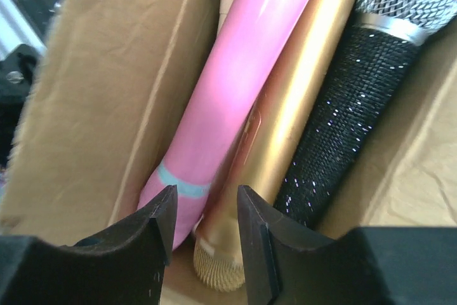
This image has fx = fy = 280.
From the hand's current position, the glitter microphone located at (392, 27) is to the right.
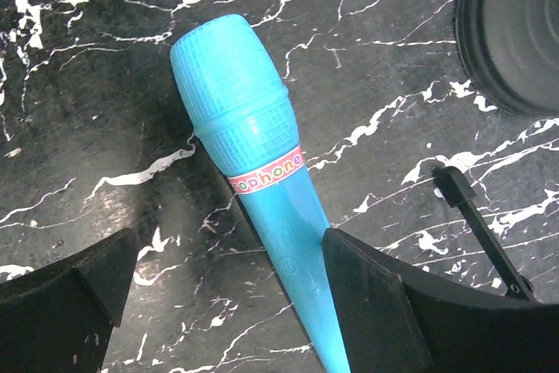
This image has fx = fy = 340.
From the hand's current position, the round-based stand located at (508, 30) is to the right.
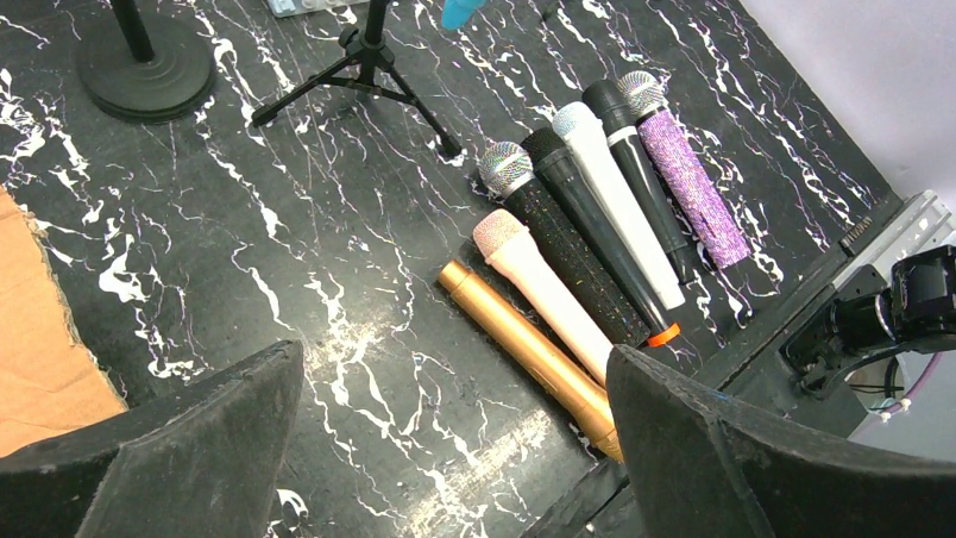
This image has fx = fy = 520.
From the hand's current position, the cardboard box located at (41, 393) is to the left.
